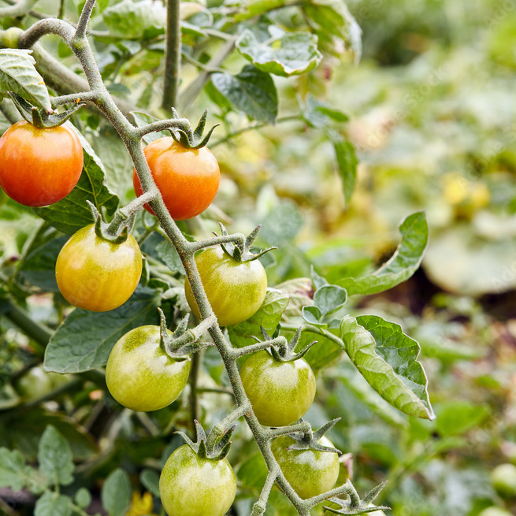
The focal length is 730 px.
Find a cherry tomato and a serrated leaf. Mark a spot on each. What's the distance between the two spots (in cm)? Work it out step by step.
Cherry tomato: at (38, 163), depth ~ 22.7 cm
Serrated leaf: at (98, 333), depth ~ 28.9 cm
Offset across the image ~ 6.0 cm
Depth offset = 28.9 - 22.7 = 6.2 cm
Straight-line distance = sqrt(offset across the image**2 + depth offset**2) = sqrt(6.0**2 + 6.2**2) = 8.6 cm
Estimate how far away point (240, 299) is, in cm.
24.5
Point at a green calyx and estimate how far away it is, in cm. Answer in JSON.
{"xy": [40, 115], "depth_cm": 22.7}
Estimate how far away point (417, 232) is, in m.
0.322
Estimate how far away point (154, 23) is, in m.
0.327
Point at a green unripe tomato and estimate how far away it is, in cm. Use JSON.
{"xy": [144, 371], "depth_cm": 23.0}
